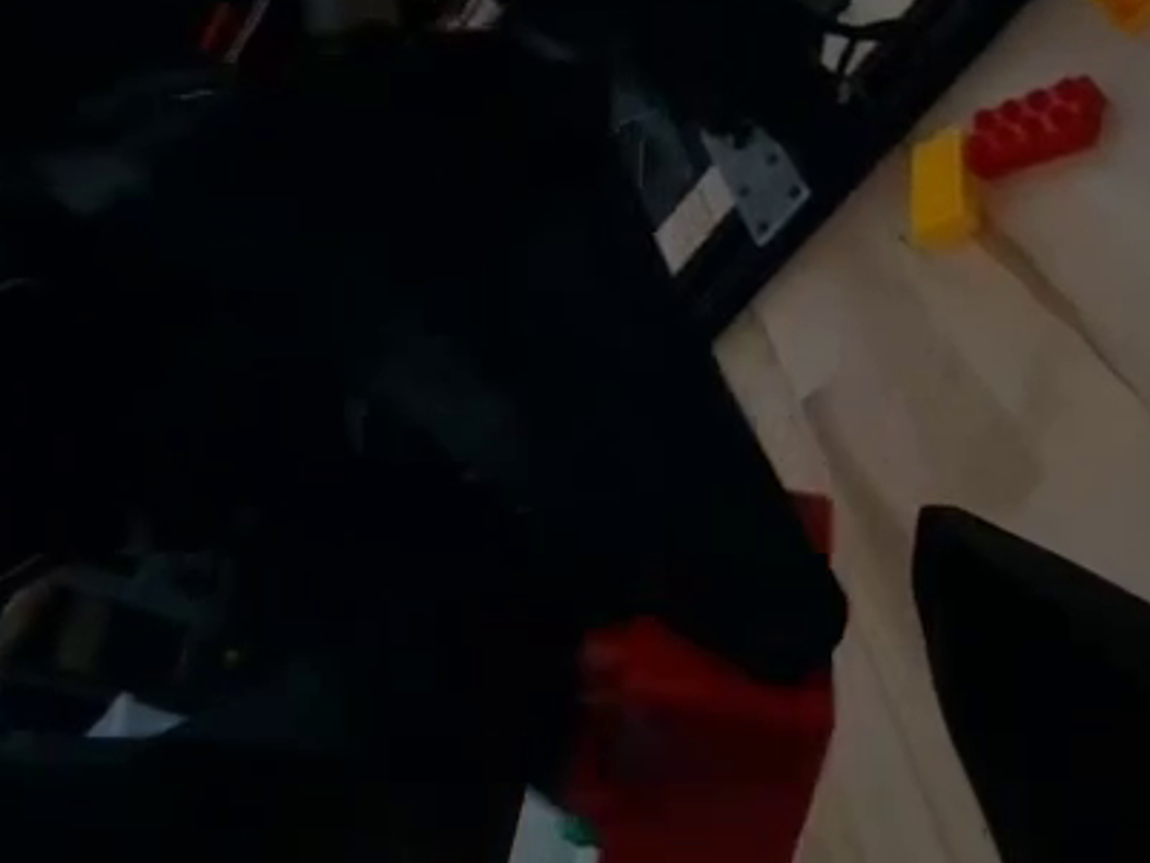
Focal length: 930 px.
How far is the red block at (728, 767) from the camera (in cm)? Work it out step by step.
Physical size ≈ 2.3 cm
Edges: (580, 745), (816, 781)
Apparent size = √((816 − 580)² + (781 − 745)²) = 239 px
Distance = focal length × physical size / apparent size = 930 × 2.3 / 239 = 8.9 cm
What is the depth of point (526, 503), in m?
0.092
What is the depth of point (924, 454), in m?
0.455
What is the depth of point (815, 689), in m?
0.087
